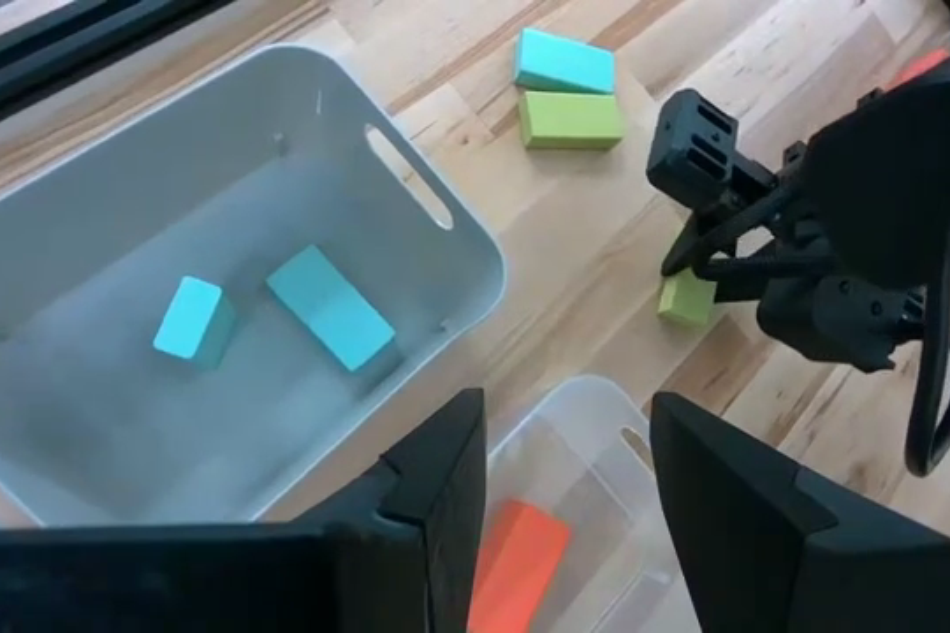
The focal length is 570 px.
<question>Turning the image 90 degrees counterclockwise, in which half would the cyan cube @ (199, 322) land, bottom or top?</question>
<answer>bottom</answer>
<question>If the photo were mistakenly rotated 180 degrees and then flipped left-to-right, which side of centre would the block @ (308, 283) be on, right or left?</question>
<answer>left</answer>
